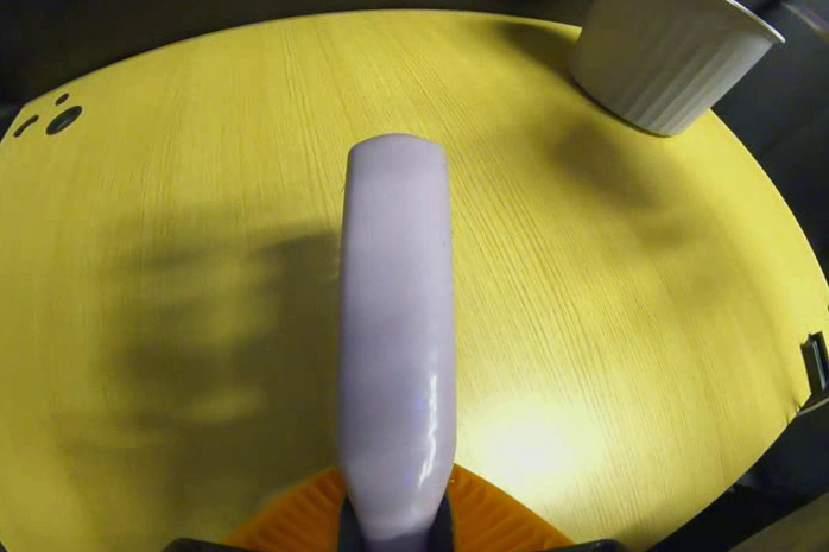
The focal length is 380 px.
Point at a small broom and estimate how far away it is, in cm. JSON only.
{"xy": [396, 322], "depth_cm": 10.3}
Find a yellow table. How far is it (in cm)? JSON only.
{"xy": [131, 334], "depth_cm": 17.7}
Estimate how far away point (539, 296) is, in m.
0.205
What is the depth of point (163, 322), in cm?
18.3
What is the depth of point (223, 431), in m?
0.170
